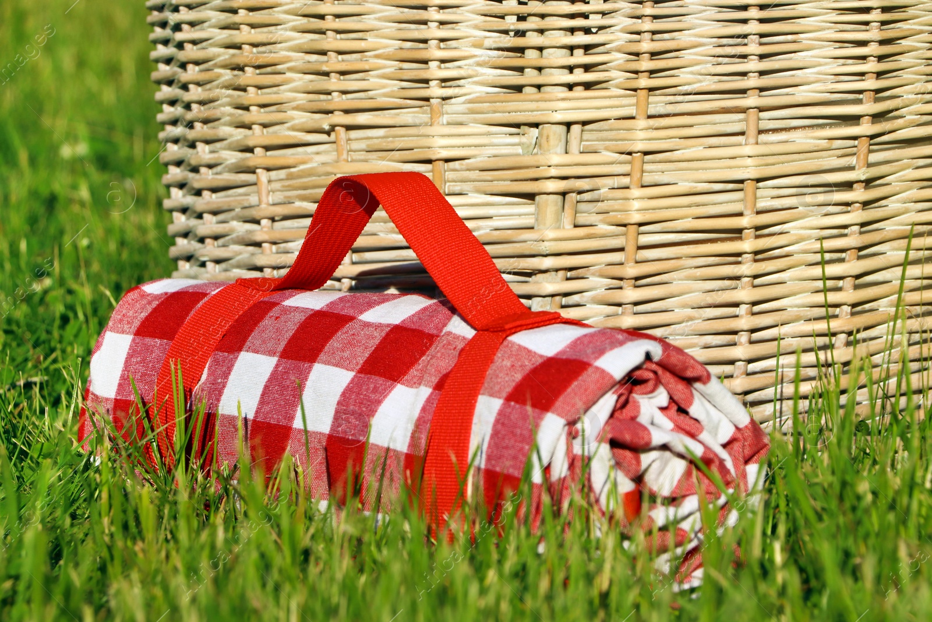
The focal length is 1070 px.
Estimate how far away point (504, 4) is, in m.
0.656
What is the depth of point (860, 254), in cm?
69.6
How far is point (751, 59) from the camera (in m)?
0.655
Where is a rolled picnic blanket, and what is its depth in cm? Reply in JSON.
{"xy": [424, 383], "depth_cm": 57.1}
